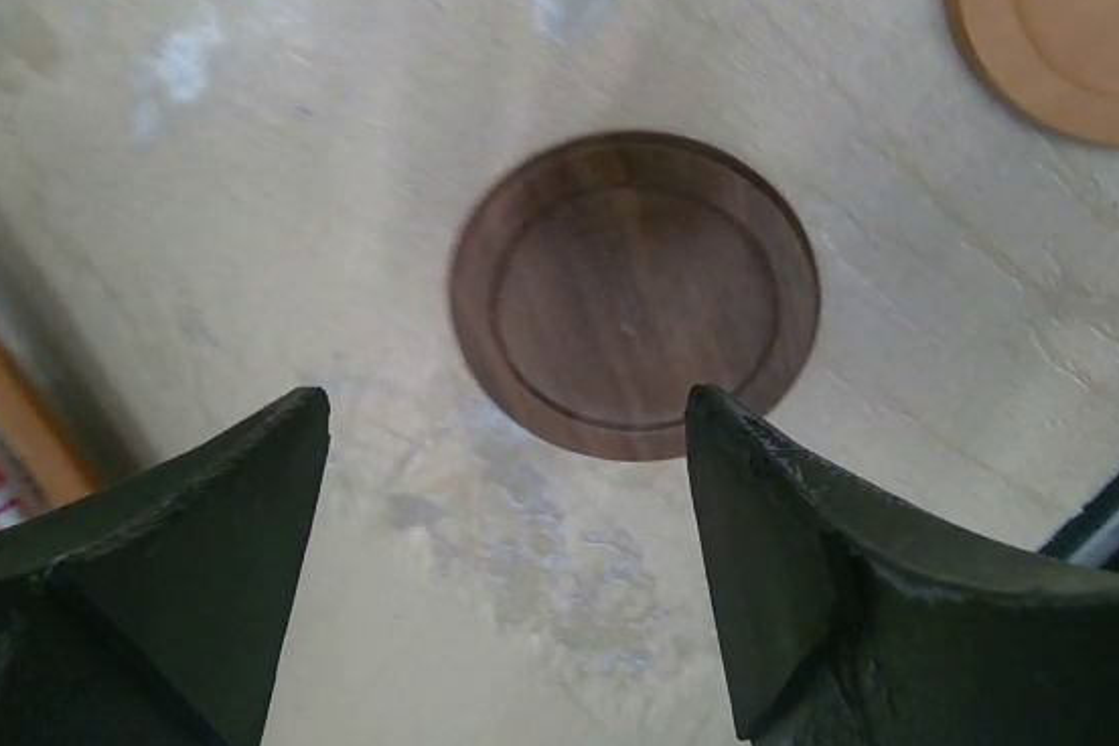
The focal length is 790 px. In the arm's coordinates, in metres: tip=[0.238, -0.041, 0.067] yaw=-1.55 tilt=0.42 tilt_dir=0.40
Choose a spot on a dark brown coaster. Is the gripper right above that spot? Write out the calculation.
Dark brown coaster: pixel (631, 270)
Where the gripper would land: (548, 284)
Error right in the picture: about 0.020 m
Error up in the picture: about 0.005 m
Picture right, in the arm's axes = (cos(yaw), sin(yaw)) = (cos(-1.55), sin(-1.55)) = (0.021, -1.000)
Picture up, in the arm's axes = (-sin(yaw), cos(yaw)) = (1.000, 0.021)
Move = error right * picture right + error up * picture up = 0.020 * (0.021, -1.000) + 0.005 * (1.000, 0.021) = (0.005, -0.020) m
New position = tip + move = (0.238, -0.041) + (0.005, -0.020) = (0.243, -0.061) m
Length of the move = sqrt(0.005^2 + (-0.020)^2) = 0.021 m
Lined up (within 0.02 m)? 0.021 >= 0.02, so no
